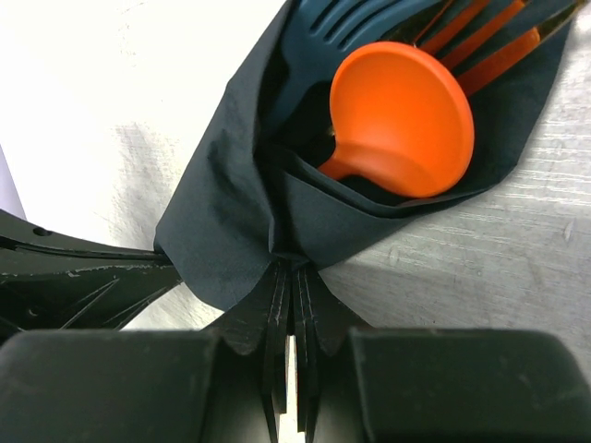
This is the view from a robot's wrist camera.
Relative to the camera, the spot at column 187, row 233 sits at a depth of 16.7 cm.
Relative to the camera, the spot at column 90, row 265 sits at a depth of 19.1 cm.
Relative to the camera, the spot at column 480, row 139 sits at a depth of 8.8 cm.
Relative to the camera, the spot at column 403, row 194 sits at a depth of 9.6 cm.
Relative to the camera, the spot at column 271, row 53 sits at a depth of 10.1 cm.
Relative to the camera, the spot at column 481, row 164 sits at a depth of 8.9 cm.
